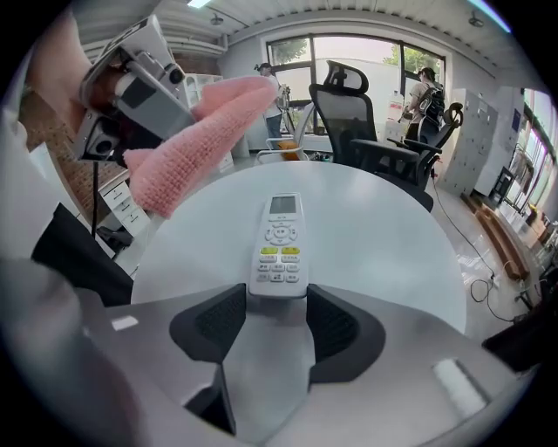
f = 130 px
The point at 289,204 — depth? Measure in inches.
6.6 in
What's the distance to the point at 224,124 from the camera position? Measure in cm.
5.6 cm
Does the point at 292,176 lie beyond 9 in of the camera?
yes
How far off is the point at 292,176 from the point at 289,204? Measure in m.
0.140 m
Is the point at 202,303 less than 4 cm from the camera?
no
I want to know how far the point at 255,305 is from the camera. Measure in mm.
107 mm
